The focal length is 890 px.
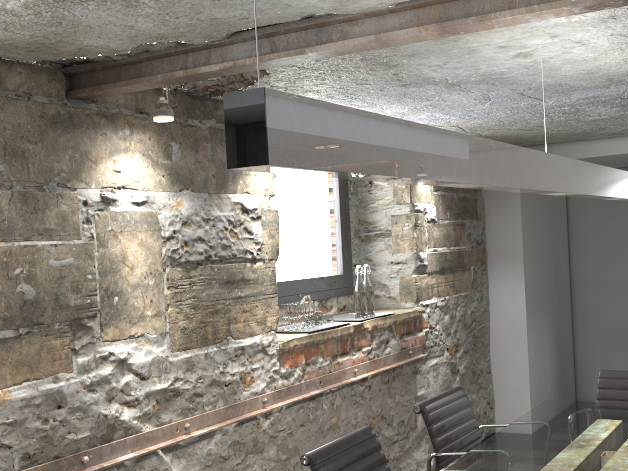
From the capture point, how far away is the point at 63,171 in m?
3.00

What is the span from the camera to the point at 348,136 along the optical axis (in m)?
1.50

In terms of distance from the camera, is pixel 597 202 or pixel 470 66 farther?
pixel 597 202

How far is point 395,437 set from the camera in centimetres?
516

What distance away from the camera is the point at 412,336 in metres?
5.46

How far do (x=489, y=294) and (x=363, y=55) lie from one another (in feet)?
13.1

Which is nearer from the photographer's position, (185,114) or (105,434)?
(105,434)

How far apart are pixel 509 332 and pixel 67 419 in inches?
173

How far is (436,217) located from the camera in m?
5.87

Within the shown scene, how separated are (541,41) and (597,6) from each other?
79cm

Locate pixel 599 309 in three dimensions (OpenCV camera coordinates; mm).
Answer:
(2458, 639, 7677)

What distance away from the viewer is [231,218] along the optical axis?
3829 millimetres

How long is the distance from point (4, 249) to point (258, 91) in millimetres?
1736

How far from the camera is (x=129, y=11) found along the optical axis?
2.35m

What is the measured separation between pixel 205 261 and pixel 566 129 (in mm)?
2969

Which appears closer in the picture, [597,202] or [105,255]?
[105,255]

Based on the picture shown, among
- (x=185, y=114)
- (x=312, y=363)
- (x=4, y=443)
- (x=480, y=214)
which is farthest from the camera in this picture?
(x=480, y=214)

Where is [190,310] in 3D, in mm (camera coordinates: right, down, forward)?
(-499, 303, 3564)

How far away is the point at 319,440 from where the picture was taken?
4417 mm

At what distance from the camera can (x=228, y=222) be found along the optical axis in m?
3.81

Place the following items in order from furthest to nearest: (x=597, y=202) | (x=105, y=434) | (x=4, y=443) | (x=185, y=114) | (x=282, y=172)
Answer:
1. (x=597, y=202)
2. (x=185, y=114)
3. (x=105, y=434)
4. (x=4, y=443)
5. (x=282, y=172)

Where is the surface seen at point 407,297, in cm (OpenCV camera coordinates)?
(59, 39, 560)

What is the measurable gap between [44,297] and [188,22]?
3.40ft
